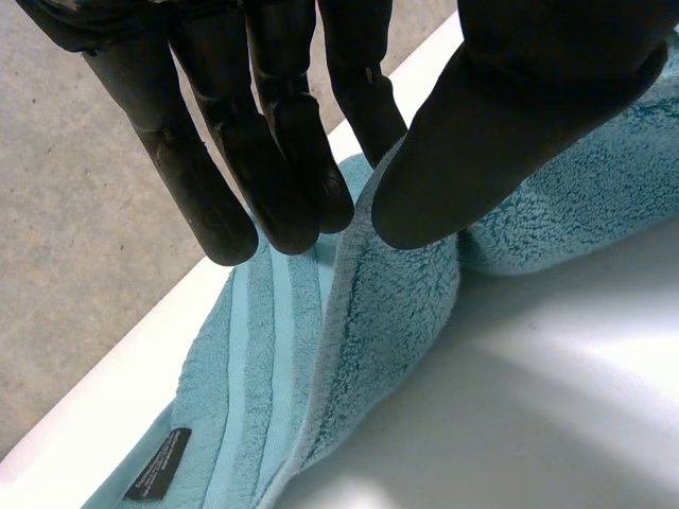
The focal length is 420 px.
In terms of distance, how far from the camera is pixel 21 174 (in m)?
0.575

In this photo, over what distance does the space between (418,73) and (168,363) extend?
612 millimetres

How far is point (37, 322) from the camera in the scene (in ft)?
1.992

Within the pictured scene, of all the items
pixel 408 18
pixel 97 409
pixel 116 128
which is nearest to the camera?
pixel 97 409

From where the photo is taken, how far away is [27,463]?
0.530 meters

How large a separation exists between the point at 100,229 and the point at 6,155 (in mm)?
148

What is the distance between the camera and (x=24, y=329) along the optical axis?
601mm

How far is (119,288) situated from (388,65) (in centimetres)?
63.8

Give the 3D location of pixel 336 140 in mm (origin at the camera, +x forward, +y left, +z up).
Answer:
(722, 6, 204)

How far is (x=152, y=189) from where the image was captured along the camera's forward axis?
653 millimetres

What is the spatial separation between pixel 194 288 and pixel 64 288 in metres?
0.195

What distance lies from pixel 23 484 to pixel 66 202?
0.369m

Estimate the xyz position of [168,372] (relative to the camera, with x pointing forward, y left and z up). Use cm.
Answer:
(47.5, 19.8, -13.2)

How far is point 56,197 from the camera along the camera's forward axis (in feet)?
1.960

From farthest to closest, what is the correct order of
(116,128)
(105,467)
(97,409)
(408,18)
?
(408,18) → (116,128) → (97,409) → (105,467)

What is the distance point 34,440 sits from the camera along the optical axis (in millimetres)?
575

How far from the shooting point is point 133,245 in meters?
0.652

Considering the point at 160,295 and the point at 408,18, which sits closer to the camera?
the point at 160,295

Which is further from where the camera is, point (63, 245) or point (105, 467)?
point (63, 245)

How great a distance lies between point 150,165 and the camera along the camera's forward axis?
0.647 m

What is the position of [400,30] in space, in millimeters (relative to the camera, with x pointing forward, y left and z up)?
(821, -119, 452)

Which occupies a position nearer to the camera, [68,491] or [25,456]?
[68,491]

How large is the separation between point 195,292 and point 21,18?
1.413ft
